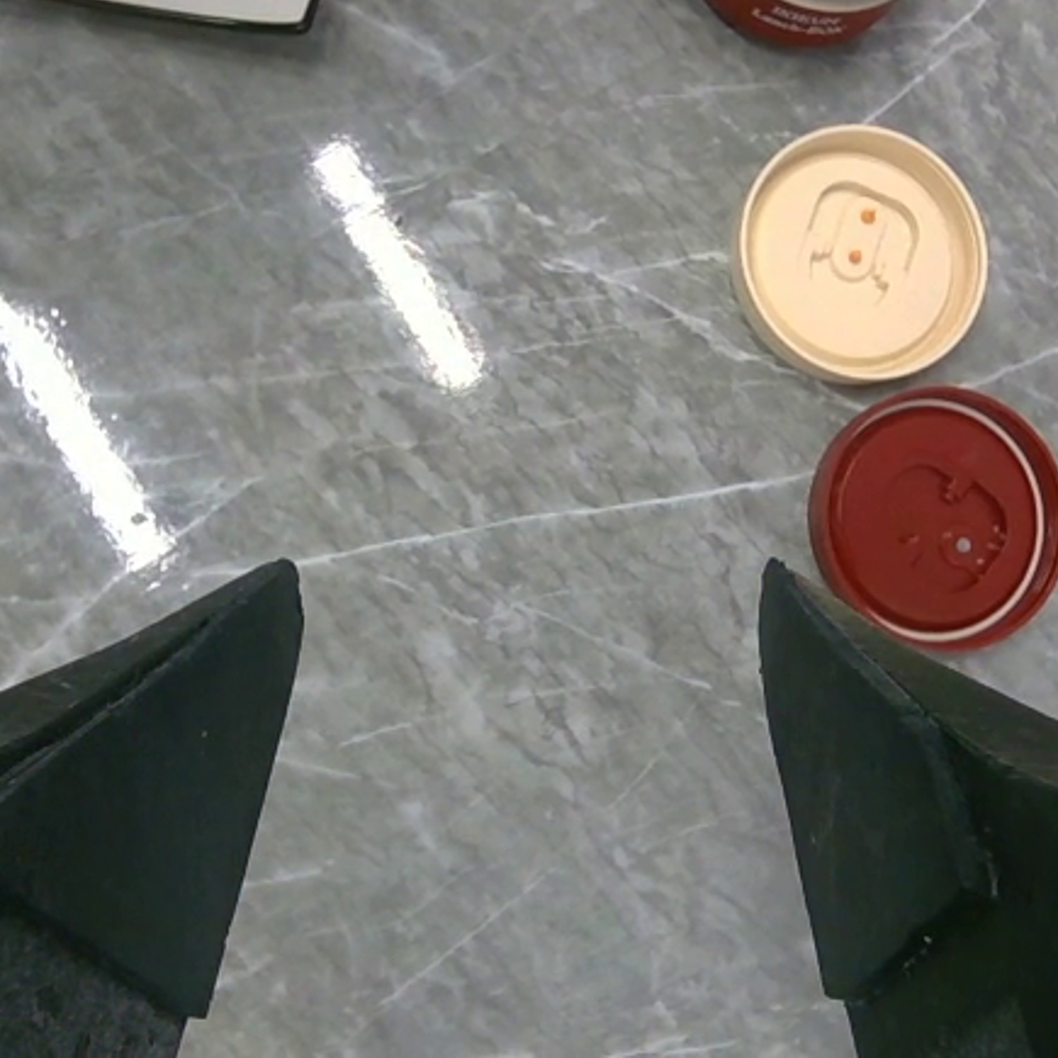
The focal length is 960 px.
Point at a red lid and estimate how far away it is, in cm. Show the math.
Location: (937, 497)
Opposite edges: (834, 443), (1051, 587)
Size in the image = sqrt((1051 - 834)^2 + (587 - 443)^2) = 260 px
Actual size ≈ 12.0 cm
Distance = focal length * actual size / size in the image = 960 * 12.0 / 260 = 44.3 cm
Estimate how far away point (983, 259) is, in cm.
43.5
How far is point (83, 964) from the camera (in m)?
0.084
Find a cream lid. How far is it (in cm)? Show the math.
Location: (862, 244)
Opposite edges: (859, 127), (859, 383)
Size in the image = 383 - 127 = 256 px
Actual size ≈ 11.9 cm
Distance = focal length * actual size / size in the image = 960 * 11.9 / 256 = 44.6 cm
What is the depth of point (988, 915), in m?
0.070
